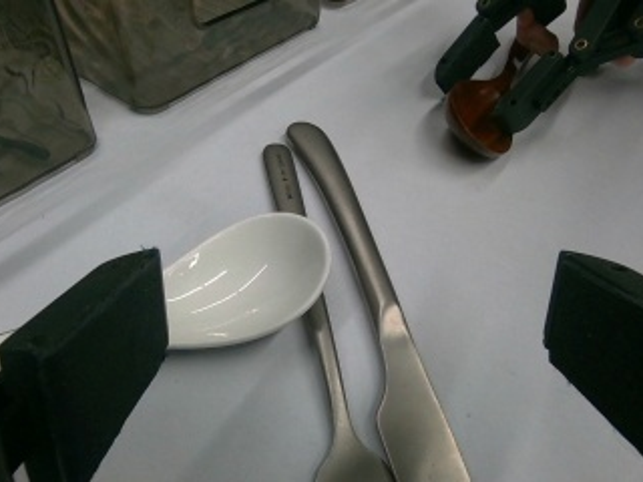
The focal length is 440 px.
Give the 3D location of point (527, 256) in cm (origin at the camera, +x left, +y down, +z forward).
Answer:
(-8.5, 0.6, 18.1)

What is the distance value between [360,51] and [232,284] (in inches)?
7.79

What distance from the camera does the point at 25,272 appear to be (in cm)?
14.6

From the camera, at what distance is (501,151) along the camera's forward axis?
0.690 ft

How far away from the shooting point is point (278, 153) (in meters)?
0.20

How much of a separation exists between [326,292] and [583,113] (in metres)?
0.21

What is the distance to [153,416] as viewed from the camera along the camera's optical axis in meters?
0.12

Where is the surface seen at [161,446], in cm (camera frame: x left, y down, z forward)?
(4.3, 5.6, 11.8)

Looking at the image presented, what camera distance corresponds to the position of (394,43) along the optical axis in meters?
0.29

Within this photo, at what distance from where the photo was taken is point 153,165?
18.6 cm

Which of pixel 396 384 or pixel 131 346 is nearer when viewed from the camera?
pixel 131 346

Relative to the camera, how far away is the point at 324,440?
124mm

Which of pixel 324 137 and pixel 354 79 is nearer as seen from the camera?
pixel 324 137

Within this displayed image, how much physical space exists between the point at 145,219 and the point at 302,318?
7.3 centimetres

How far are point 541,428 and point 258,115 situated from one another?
17.8 cm

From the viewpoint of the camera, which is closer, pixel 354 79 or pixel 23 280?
pixel 23 280

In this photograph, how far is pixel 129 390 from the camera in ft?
0.25

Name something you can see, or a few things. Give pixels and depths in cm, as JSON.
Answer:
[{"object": "steel fork", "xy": [320, 332], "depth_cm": 14.1}, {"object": "white ceramic spoon", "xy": [244, 282], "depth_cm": 14.0}, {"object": "steel knife", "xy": [374, 302], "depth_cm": 15.2}]
